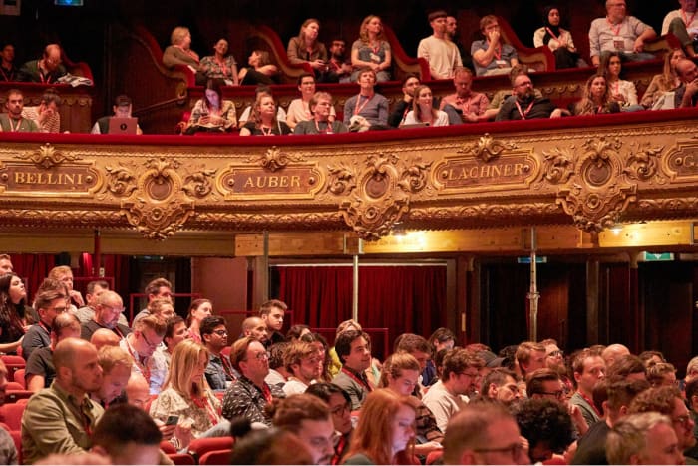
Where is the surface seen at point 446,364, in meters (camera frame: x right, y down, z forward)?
(0.51, 0.69, 6.04)

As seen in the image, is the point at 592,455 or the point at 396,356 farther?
the point at 396,356

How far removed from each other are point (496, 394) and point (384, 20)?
895 centimetres

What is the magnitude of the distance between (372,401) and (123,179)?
6.20 metres

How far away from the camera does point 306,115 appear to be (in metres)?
10.9

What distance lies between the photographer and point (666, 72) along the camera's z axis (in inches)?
390

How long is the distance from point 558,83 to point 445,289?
2.65 meters

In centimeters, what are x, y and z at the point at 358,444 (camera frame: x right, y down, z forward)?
(3, 75, 409)

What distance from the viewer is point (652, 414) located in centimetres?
375

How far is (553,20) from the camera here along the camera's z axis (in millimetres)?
12070

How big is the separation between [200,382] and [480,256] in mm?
6745

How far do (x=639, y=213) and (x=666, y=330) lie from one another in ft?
10.7

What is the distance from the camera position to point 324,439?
145 inches

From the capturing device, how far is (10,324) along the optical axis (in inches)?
283

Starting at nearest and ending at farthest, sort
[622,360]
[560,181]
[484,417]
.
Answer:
[484,417] → [622,360] → [560,181]

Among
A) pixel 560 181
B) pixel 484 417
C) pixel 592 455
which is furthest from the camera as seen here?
pixel 560 181

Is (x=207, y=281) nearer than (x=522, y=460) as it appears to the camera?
No

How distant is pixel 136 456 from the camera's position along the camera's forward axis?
3.50 metres

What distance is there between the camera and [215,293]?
44.3ft

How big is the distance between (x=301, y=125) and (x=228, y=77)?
7.89 ft

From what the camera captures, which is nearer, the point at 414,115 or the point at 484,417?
the point at 484,417

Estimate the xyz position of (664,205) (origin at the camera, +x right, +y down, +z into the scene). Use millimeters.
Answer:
(2274, -201, 8344)

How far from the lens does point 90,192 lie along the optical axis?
9883 millimetres
